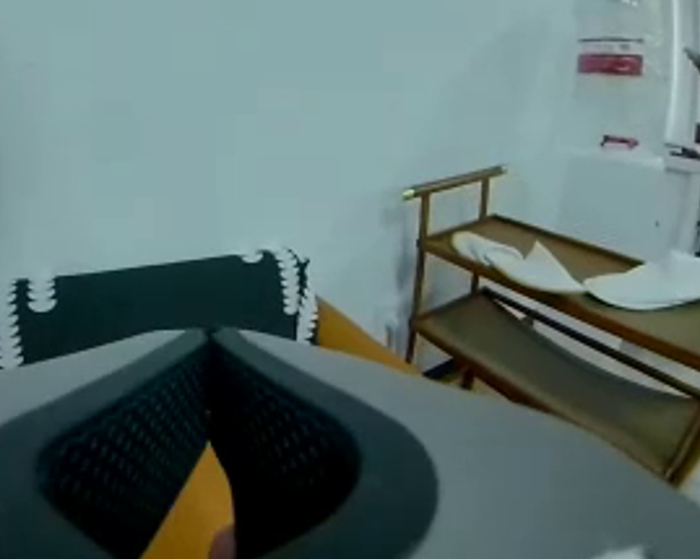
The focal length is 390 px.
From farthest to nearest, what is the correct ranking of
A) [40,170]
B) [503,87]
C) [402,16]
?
1. [503,87]
2. [402,16]
3. [40,170]

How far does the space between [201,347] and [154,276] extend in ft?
2.106

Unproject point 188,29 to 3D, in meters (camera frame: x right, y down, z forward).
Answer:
(-0.255, -0.413, 0.528)

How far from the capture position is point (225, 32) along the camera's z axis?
1.869 ft

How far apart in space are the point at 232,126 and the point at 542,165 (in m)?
1.186

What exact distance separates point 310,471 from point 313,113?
2.512 ft

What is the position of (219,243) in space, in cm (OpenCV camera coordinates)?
(-24.8, -6.3, 74.4)

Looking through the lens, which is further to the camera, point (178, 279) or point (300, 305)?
point (300, 305)

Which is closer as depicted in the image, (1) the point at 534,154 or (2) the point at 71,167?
(2) the point at 71,167

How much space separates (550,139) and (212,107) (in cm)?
123.7

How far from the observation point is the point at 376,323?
1141mm

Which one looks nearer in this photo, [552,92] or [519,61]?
[519,61]

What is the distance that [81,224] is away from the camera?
0.563 meters

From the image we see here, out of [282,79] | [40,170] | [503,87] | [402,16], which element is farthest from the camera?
[503,87]

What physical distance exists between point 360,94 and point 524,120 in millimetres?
720

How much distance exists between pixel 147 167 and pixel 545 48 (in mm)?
1354

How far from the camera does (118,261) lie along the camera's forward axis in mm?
632

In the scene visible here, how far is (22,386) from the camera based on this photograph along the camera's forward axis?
0.066 meters

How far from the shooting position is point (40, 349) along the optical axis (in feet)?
1.755

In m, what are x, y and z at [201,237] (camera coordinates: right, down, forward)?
(-0.276, -0.070, 0.715)

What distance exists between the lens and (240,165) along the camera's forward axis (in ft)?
2.299

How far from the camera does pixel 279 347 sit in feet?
0.349

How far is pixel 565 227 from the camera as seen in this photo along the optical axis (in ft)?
4.558
